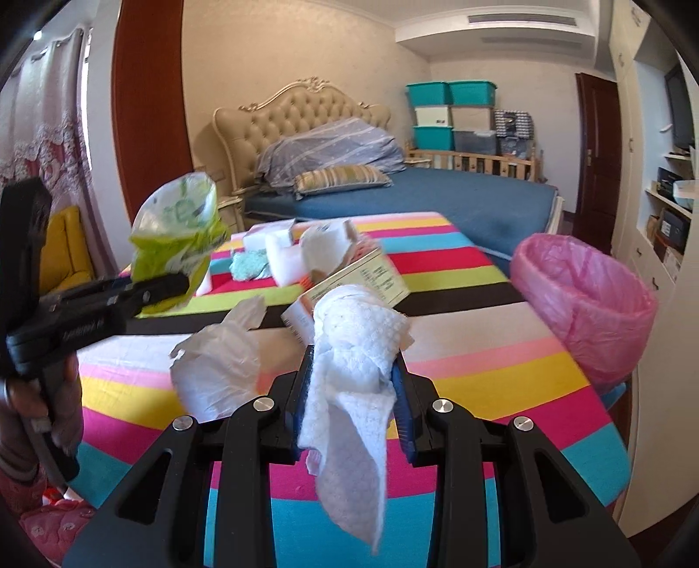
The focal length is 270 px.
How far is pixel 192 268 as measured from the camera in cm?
16.7

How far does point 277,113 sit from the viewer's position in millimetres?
1918

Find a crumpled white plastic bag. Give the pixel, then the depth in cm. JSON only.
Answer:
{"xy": [219, 363], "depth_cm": 16.5}

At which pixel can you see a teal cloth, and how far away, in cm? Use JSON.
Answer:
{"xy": [249, 267], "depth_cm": 36.3}

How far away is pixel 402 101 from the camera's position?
303.9 cm

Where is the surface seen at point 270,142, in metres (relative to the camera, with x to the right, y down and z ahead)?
(-0.684, -1.236, 1.969)

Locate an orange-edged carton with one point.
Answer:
[358, 280]

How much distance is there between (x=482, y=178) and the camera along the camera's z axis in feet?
5.693

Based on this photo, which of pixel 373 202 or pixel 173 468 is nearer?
pixel 173 468

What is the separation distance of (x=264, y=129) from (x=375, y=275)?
224.8cm

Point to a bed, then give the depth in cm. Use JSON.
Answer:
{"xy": [437, 197], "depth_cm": 123.0}

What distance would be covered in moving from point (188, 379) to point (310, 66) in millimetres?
2955

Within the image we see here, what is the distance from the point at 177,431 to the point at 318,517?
111 millimetres

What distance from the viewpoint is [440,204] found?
3.647 feet

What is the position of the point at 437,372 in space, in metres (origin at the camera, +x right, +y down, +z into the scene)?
(0.069, 0.068, 0.203)

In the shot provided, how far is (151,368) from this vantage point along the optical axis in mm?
224

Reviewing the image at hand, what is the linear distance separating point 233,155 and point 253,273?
76.93 inches

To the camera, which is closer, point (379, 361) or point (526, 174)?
point (379, 361)

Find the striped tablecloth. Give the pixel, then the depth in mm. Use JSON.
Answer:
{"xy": [481, 372], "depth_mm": 195}

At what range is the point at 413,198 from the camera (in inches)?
49.02

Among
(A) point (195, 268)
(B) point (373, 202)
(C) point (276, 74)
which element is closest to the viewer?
(A) point (195, 268)

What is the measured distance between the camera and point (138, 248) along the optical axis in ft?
0.465

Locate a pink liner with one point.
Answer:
[586,297]
